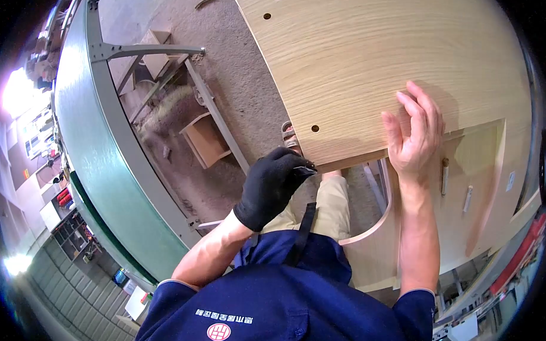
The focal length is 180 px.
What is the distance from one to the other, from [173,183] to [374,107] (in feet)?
6.126

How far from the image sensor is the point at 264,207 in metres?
0.259

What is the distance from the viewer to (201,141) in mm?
1121

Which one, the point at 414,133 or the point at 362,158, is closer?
the point at 414,133

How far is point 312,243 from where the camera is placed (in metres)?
0.456

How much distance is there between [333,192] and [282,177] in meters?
0.462

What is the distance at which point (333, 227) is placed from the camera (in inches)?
20.22

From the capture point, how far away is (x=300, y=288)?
251 millimetres

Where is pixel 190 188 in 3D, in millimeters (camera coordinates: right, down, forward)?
(-791, 176, 1631)

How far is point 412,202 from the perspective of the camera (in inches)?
9.24

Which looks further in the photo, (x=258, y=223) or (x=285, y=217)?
(x=285, y=217)

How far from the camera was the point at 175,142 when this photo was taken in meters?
1.424

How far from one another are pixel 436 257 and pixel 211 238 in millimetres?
415

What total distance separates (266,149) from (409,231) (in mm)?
1084

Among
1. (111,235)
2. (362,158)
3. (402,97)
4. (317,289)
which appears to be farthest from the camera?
(111,235)

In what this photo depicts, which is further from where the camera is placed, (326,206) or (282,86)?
(326,206)

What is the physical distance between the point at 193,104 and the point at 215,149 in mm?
428

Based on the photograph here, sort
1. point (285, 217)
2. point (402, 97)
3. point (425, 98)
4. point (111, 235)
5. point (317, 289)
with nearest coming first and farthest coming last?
point (425, 98), point (402, 97), point (317, 289), point (285, 217), point (111, 235)

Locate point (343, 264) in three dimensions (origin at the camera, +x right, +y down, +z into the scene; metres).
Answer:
(0.183, 0.247, 0.409)

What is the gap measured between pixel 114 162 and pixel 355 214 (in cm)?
149.1

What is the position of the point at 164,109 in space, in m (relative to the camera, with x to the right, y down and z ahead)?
(-0.922, -0.513, 1.291)

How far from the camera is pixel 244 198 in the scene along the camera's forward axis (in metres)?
0.277

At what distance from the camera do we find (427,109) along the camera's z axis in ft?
0.546
